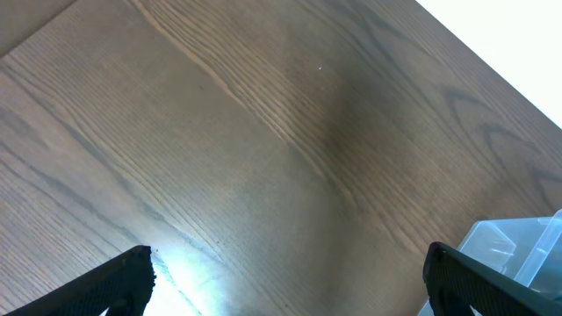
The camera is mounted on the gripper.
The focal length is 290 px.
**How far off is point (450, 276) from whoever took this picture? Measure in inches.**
3 inches from the camera.

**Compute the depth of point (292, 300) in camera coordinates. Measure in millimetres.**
Roughly 391 millimetres.

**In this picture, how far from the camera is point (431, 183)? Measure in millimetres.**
That's 447 millimetres.

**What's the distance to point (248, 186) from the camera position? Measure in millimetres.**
Maybe 408 millimetres.

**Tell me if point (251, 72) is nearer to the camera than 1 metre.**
yes

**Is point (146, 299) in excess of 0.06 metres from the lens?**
yes

